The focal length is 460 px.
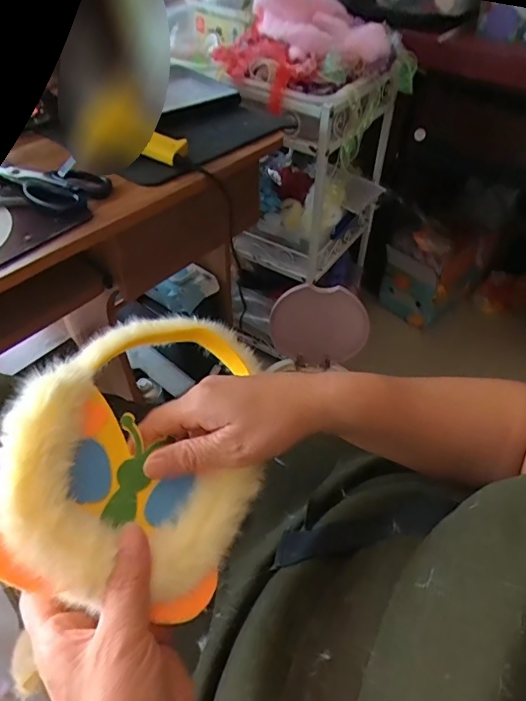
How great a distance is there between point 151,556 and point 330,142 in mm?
753

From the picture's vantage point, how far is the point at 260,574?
0.355m

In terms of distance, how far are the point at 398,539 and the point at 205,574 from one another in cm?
12.1

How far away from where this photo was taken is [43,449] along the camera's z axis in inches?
10.16

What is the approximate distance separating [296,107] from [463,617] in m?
0.773

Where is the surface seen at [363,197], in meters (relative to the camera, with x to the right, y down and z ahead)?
(0.230, -0.350, 1.039)

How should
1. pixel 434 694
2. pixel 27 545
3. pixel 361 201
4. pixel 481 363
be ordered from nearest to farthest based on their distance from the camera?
pixel 434 694 → pixel 27 545 → pixel 361 201 → pixel 481 363

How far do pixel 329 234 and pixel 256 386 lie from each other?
2.546ft

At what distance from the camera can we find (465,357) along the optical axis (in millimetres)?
1492

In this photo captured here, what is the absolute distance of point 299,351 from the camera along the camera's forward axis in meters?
0.892

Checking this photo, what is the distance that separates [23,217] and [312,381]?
377 millimetres

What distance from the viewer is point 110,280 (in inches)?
23.30

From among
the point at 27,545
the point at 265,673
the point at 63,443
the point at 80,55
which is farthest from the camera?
the point at 80,55

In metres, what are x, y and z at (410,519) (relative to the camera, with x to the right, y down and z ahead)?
(0.097, 0.111, 0.299)

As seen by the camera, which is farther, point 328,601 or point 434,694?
point 328,601

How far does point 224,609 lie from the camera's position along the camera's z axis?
35.4cm

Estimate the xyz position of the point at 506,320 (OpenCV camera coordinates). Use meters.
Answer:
(0.739, -0.091, 1.364)

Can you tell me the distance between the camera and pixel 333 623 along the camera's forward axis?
27.4 cm

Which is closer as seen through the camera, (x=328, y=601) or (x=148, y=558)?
(x=148, y=558)

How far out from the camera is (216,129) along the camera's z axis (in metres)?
0.711

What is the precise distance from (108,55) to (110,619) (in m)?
0.859

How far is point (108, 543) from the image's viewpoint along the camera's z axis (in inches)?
10.02

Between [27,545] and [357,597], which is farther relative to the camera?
[357,597]
